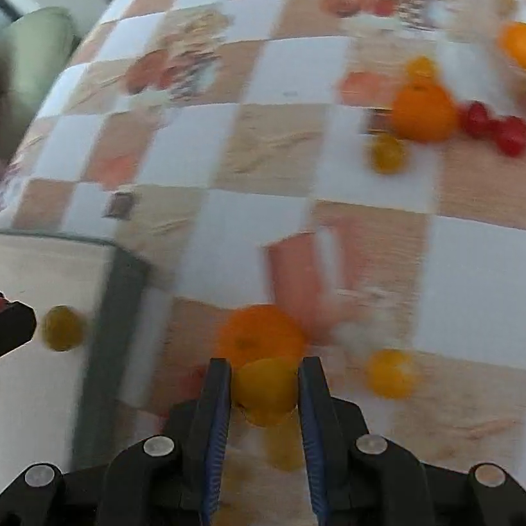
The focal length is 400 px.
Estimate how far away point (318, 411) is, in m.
0.09
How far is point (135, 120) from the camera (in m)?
0.28
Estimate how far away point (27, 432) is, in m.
0.22
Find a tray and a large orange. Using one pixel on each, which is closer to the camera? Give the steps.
Tray: at (45, 405), depth ≈ 21.7 cm
Large orange: at (255, 333), depth ≈ 16.1 cm
Comparison: 16.1 < 21.7
Answer: large orange
